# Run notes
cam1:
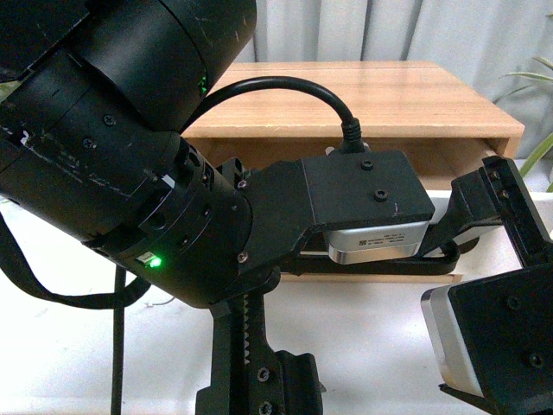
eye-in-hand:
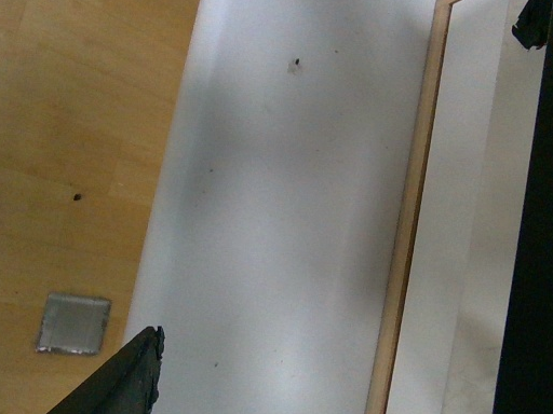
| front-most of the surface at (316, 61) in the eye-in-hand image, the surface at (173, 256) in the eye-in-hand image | The surface at (173, 256) in the eye-in-hand image |
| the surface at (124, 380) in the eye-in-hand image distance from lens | 0.080 meters |
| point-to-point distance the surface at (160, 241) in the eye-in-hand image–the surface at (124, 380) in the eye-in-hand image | 0.137 meters |
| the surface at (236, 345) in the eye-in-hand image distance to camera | 0.227 meters |
